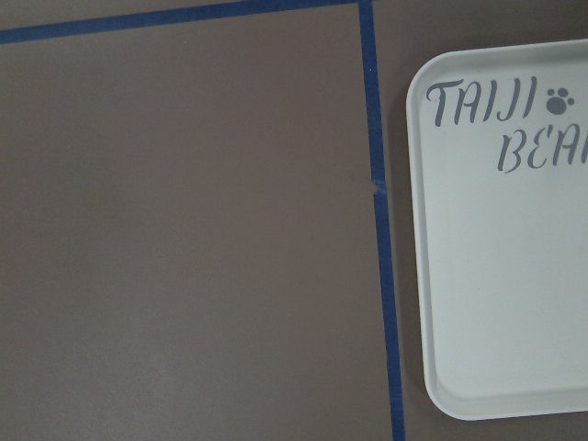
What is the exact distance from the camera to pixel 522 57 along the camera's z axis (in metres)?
0.295

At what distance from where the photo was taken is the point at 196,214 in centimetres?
31.9

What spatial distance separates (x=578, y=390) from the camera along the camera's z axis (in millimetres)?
322

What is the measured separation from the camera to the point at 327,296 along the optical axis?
323 mm

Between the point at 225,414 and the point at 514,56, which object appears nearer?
the point at 514,56

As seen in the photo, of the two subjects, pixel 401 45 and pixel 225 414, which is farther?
pixel 225 414

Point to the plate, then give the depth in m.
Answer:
(506, 275), 0.314 m

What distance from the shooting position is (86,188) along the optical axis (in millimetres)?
320

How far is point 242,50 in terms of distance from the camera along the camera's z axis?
30.5 centimetres

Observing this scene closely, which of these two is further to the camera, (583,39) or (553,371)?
(553,371)

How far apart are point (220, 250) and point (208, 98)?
112mm

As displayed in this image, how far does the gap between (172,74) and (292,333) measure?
211 mm

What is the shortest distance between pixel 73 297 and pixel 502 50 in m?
0.359

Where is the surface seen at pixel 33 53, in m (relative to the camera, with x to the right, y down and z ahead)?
(-0.191, -0.124, 0.311)

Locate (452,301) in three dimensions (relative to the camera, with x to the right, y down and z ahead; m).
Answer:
(0.117, 0.059, 0.318)

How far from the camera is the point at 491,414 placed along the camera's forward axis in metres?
0.321

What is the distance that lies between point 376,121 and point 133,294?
0.732 feet

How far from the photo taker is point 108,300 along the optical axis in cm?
32.9
